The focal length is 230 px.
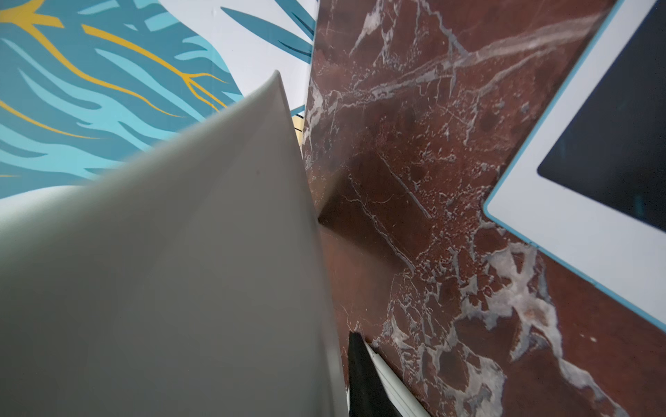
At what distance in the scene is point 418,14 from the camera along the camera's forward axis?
168 mm

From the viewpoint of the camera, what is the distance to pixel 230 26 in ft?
0.857

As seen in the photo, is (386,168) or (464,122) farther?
(386,168)

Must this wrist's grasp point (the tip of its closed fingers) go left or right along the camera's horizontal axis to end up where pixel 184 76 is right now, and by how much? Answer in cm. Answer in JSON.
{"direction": "left", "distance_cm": 16.2}

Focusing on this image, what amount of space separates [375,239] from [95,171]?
0.964ft

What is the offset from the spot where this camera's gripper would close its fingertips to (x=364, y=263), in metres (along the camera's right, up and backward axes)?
(0.031, 0.000, -0.130)

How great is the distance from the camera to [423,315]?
0.176m

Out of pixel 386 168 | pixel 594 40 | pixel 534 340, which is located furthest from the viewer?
pixel 386 168

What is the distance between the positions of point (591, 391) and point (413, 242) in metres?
0.107

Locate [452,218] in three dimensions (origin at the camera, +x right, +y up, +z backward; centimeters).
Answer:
(8.0, -0.7, -15.5)

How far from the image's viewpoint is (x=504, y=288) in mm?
133

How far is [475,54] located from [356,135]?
108 millimetres

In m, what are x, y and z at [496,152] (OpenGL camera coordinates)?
(0.094, 0.029, -0.134)

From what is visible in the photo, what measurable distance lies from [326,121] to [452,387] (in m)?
0.247

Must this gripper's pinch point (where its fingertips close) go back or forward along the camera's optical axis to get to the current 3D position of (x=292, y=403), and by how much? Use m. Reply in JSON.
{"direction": "back", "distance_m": 0.035}

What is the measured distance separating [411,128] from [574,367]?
154 mm

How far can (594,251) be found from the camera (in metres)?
0.102

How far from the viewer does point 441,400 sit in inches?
6.59

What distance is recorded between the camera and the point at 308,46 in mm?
312

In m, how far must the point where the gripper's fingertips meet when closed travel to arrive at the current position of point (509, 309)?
0.107

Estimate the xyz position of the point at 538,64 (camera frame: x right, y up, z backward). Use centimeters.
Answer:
(10.4, 6.8, -11.7)

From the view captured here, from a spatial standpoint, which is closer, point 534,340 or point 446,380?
point 534,340

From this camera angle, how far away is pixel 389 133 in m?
0.194

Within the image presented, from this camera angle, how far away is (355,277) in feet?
0.775

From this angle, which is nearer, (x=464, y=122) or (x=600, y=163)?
(x=600, y=163)

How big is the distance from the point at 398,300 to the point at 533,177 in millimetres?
125

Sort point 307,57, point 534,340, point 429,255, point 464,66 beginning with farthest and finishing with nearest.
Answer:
point 307,57 → point 429,255 → point 464,66 → point 534,340
